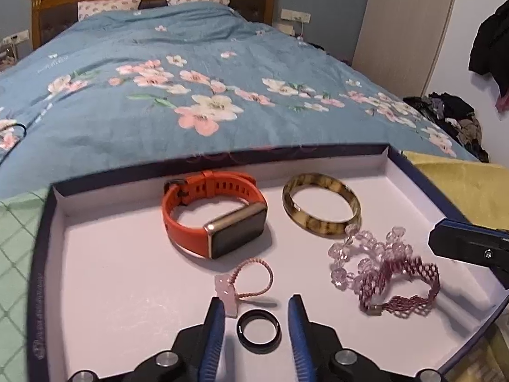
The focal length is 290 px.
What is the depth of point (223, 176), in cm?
19.6
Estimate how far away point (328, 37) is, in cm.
199.2
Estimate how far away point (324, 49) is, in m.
2.08
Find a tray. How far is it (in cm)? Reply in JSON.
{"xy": [113, 293], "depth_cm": 14.2}
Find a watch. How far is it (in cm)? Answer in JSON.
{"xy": [223, 235], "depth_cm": 15.7}
